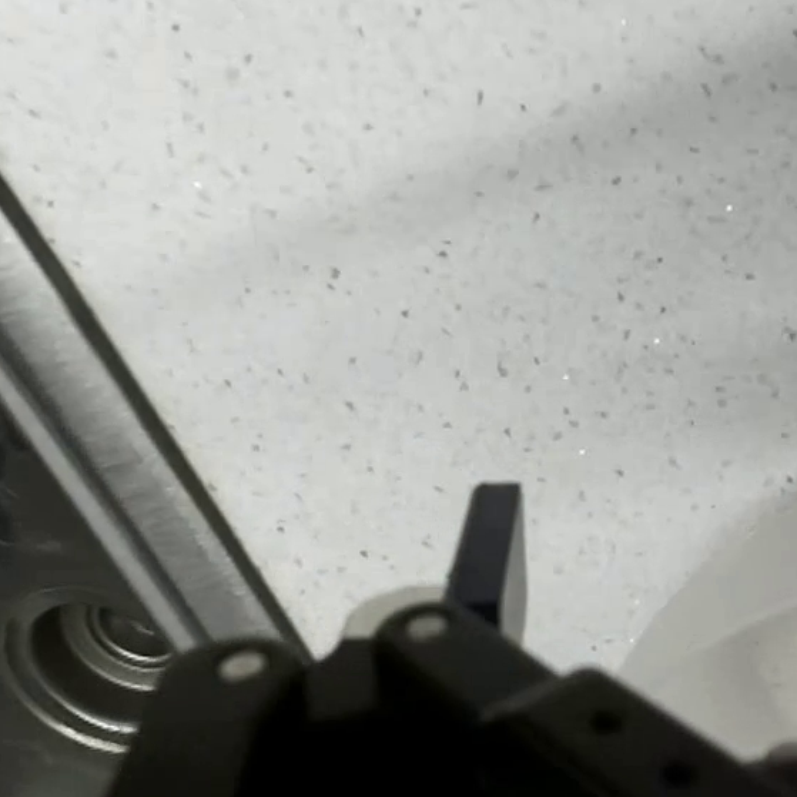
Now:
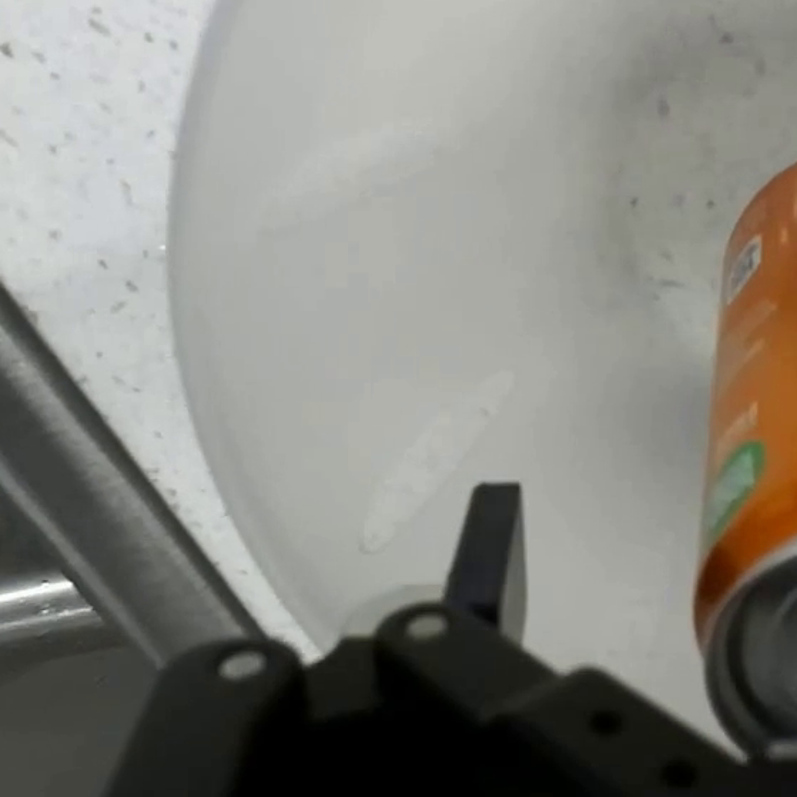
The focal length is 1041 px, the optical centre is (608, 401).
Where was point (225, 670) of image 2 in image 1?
on the gripper
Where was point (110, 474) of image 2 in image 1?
hidden
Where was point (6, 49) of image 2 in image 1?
[364, 556]
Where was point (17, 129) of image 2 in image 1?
[359, 595]
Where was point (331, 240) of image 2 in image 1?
hidden
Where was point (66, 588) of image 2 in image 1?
out of view
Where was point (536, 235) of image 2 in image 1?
[695, 669]
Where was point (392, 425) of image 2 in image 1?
out of view
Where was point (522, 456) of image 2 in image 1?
out of view
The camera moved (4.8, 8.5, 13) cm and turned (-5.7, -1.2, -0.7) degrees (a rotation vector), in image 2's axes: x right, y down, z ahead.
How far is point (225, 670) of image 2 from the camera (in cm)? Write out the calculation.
Match in image 1: it moves with the camera, so can't triangulate
Estimated depth ≈ 10.6 cm
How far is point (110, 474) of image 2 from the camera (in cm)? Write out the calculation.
Match in image 1: hidden, so can't triangulate
Estimated depth ≈ 26.9 cm
